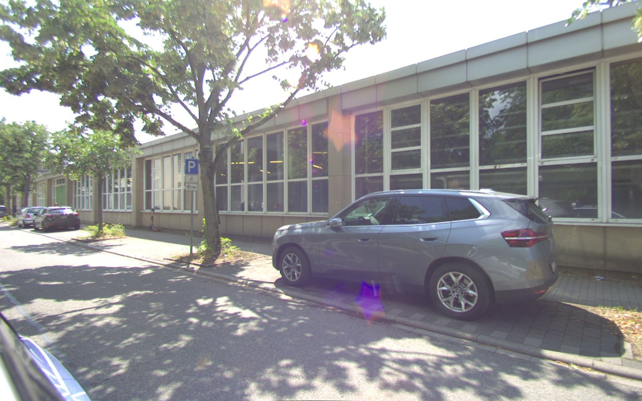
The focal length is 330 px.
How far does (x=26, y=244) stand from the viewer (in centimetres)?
1410

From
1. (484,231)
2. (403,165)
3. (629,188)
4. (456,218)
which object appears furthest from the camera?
(403,165)

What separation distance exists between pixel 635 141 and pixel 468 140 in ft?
10.1

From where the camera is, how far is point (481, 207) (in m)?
4.24

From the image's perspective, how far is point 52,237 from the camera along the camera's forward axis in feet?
56.8

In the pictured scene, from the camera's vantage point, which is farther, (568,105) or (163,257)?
(163,257)

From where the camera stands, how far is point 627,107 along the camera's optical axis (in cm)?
639

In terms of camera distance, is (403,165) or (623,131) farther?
(403,165)

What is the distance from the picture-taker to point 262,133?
1278 cm

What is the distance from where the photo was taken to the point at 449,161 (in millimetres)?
8597

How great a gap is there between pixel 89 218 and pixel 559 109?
30670 mm

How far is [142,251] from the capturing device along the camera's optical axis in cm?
1119

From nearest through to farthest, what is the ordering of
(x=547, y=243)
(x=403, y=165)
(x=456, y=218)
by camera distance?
(x=547, y=243) → (x=456, y=218) → (x=403, y=165)

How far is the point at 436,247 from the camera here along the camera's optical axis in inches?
171

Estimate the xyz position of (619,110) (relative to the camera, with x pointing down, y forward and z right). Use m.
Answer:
(-1.71, 6.60, 6.00)

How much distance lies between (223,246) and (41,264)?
476cm

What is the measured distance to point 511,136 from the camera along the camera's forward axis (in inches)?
306

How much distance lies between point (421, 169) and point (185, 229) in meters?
12.3

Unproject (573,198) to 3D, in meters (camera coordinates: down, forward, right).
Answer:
(-0.02, 6.72, 5.18)

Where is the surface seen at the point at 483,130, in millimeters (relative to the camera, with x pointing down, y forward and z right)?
(-1575, 7818, 3916)

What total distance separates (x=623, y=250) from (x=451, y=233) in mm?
4296

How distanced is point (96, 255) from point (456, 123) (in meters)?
11.4

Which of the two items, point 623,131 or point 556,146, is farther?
point 556,146
